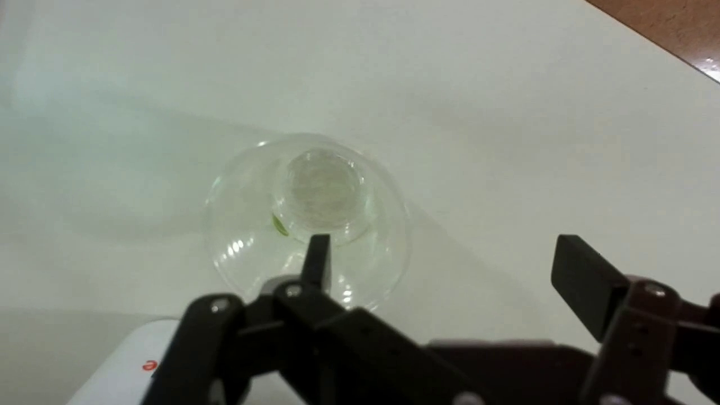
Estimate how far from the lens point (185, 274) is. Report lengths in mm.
It's about 282mm away.

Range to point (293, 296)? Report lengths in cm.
Approximately 11.2cm.

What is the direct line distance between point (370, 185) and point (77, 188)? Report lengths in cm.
Close to 18.4cm.

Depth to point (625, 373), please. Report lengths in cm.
Approximately 7.6cm.

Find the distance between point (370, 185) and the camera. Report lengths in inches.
I'd say 10.2in.

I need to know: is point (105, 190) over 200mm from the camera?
yep

